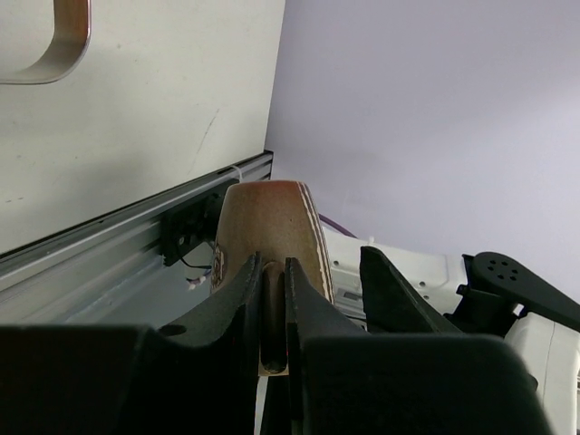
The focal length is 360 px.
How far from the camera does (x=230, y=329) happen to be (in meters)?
0.07

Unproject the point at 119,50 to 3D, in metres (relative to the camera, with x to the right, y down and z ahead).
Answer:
(-0.134, -0.134, 0.277)

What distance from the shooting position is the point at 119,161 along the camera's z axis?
0.31 metres

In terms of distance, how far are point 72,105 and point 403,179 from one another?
573 millimetres

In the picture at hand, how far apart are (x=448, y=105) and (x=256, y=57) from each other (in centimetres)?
34.4

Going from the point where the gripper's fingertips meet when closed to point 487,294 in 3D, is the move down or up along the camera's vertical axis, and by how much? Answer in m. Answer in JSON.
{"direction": "down", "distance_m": 0.062}

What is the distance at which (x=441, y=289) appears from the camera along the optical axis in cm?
39.2

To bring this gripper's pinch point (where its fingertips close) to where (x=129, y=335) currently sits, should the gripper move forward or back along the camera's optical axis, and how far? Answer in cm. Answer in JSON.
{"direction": "back", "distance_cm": 11.6}

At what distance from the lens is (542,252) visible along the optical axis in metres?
0.66

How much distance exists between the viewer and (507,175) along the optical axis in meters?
0.63

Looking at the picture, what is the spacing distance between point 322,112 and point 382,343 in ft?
2.26

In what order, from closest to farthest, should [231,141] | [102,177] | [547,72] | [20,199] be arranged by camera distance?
[20,199]
[102,177]
[231,141]
[547,72]

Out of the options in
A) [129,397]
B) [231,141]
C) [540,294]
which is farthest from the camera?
[231,141]

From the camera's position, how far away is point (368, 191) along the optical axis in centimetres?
70.9

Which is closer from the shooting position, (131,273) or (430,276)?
(131,273)

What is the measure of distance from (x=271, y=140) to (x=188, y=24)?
382 millimetres

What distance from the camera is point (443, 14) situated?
22.84 inches

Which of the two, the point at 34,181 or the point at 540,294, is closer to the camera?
the point at 34,181

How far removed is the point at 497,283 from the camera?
0.37m

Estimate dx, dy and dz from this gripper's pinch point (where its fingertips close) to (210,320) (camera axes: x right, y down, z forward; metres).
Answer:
(-0.012, 0.005, -0.069)

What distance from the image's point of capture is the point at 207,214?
18.41 inches

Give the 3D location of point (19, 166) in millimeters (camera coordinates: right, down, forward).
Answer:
(-171, -34, 223)

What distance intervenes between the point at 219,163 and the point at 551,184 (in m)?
0.57

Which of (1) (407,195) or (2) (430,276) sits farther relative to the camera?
(1) (407,195)

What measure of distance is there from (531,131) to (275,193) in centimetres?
61.8

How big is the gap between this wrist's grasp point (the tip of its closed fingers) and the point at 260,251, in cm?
0.8

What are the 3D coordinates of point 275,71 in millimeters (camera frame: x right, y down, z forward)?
(-25, -286, 681)
